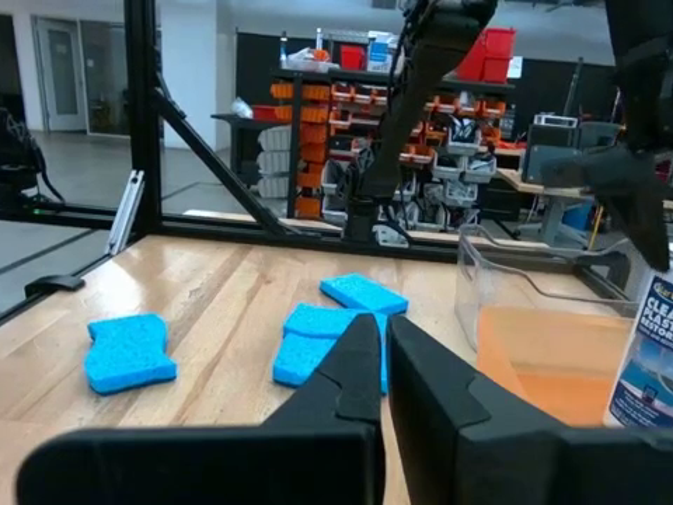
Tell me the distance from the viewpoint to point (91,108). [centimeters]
438.8 cm.
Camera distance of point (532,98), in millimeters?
3620 mm.
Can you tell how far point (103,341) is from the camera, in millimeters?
407 mm.
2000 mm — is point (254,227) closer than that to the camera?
Yes.
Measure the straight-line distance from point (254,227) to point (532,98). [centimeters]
348.6 cm.
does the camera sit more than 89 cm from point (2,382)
No.
